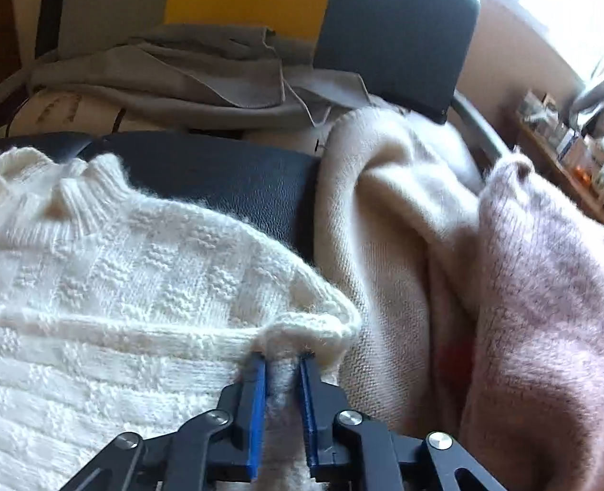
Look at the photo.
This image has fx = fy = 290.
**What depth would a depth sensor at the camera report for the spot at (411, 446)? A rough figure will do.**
about 6 cm

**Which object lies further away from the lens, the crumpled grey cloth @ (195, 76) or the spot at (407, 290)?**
the crumpled grey cloth @ (195, 76)

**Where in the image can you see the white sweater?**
(66, 292)

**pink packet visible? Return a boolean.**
false

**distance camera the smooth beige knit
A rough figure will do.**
about 17 cm

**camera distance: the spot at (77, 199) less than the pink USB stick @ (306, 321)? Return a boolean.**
no pink USB stick in this image

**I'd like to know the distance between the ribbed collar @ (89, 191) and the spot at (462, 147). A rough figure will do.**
about 64 cm

